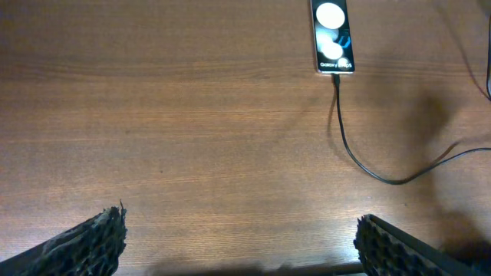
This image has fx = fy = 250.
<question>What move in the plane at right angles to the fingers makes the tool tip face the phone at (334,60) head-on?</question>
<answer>right by 0.162 m, up by 0.001 m</answer>
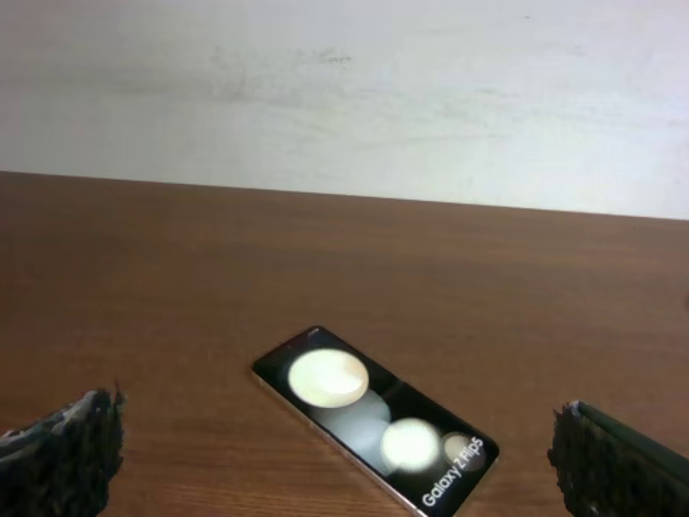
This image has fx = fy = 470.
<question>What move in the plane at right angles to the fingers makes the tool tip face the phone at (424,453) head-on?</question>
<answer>right by 0.047 m, down by 0.158 m</answer>
